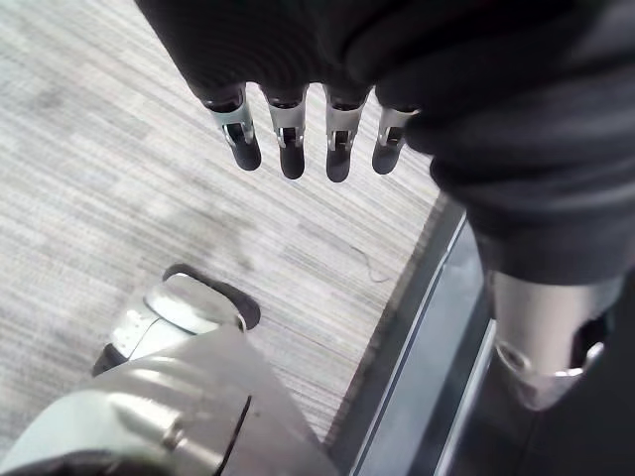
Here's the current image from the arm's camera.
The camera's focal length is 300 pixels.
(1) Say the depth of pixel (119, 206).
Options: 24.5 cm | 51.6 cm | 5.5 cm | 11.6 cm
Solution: 51.6 cm
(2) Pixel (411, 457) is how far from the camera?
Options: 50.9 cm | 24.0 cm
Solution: 50.9 cm
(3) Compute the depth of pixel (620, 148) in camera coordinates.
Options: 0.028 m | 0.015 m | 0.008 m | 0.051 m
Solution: 0.051 m
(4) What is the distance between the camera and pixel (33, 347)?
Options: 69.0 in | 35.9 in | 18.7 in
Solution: 18.7 in
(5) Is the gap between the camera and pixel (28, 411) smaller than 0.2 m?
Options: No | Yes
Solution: No
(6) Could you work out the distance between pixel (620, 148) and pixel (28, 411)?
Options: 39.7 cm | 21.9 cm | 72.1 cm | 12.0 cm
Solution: 72.1 cm
